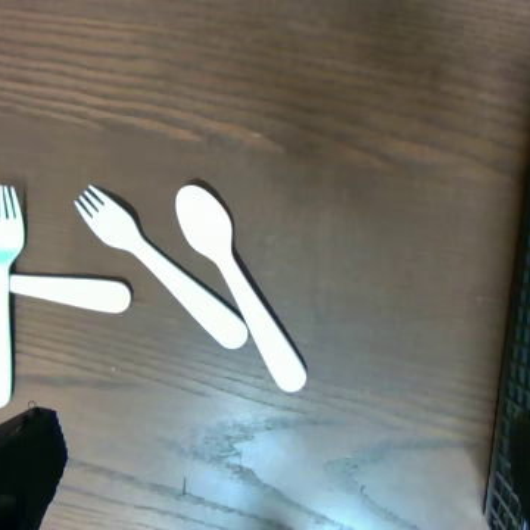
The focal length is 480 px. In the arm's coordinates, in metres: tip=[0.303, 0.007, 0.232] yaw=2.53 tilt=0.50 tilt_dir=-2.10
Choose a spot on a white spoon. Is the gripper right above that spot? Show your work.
White spoon: at (202, 214)
Going straight down, the gripper lands at: (293, 329)
Offset right in the picture ≈ -0.065 m
Offset up in the picture ≈ 0.080 m
Picture right, in the arm's axes = (cos(yaw), sin(yaw)) = (cos(2.53), sin(2.53)) = (-0.819, 0.574)
Picture up, in the arm's axes = (-sin(yaw), cos(yaw)) = (-0.574, -0.819)
Move = offset right × picture right + offset up × picture up = -0.065 × (-0.819, 0.574) + 0.080 × (-0.574, -0.819) = (0.007, -0.103) m
Goal = tip + move = (0.303, 0.007) + (0.007, -0.103) = (0.310, -0.096) m
Distance to move = √(0.007² + (-0.103)²) = 0.103 m
Lined up (within 0.02 m)? 0.103 ≥ 0.02, so no
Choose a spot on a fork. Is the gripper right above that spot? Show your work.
Fork: at (5, 225)
Going straight down, the gripper lands at: (293, 329)
Offset right in the picture ≈ -0.212 m
Offset up in the picture ≈ 0.072 m
Picture right, in the arm's axes = (cos(yaw), sin(yaw)) = (cos(2.53), sin(2.53)) = (-0.819, 0.574)
Picture up, in the arm's axes = (-sin(yaw), cos(yaw)) = (-0.574, -0.819)
Move = offset right × picture right + offset up × picture up = -0.212 × (-0.819, 0.574) + 0.072 × (-0.574, -0.819) = (0.132, -0.181) m
Goal = tip + move = (0.303, 0.007) + (0.132, -0.181) = (0.435, -0.174) m
Distance to move = √(0.132² + (-0.181)²) = 0.224 m
Lined up (within 0.02 m)? 0.224 ≥ 0.02, so no
